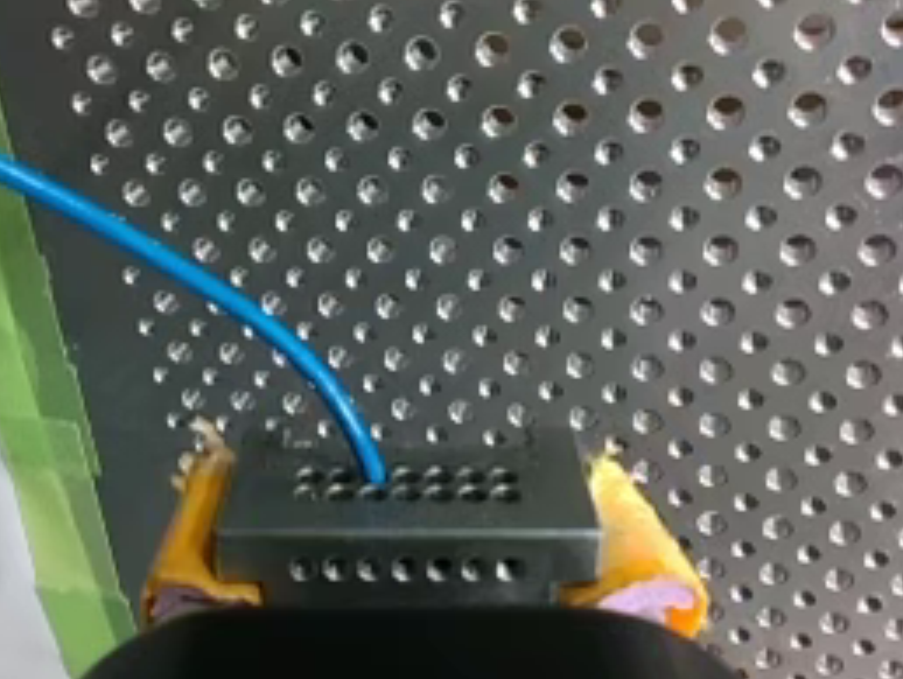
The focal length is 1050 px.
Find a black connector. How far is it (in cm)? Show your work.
Position in the image: (407, 502)
Endpoints: (218, 516), (593, 516)
Span in pixels = 593 − 218 = 375 px
Actual span ≈ 4.1 cm
Depth = focal length × actual span ÷ span in pixels = 1050 × 4.1 ÷ 375 = 11.5 cm
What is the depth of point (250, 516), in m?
0.116
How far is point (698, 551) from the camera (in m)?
0.358
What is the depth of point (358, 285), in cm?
33.8
